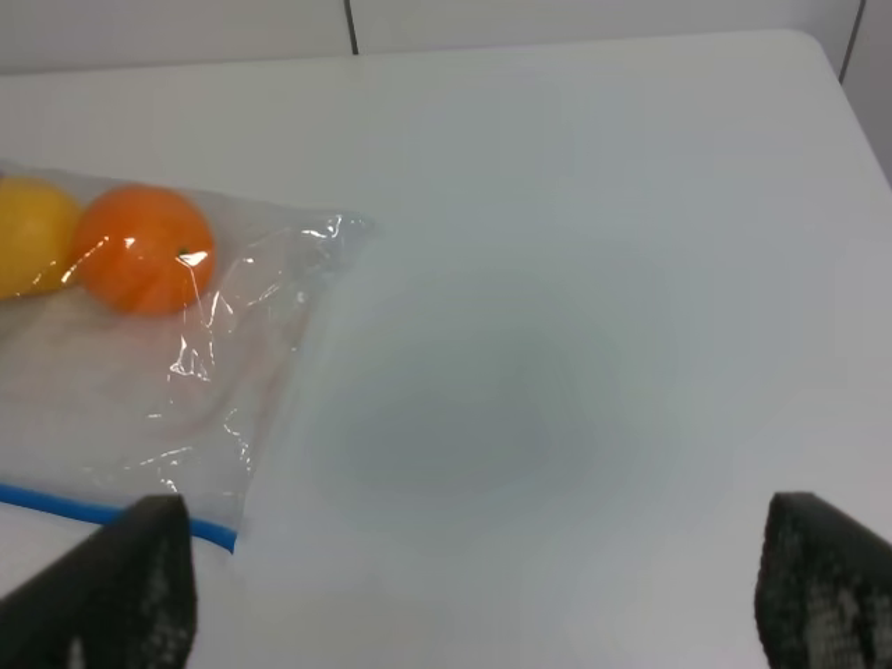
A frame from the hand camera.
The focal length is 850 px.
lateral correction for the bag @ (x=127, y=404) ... left
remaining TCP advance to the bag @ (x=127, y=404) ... 30.8 centimetres
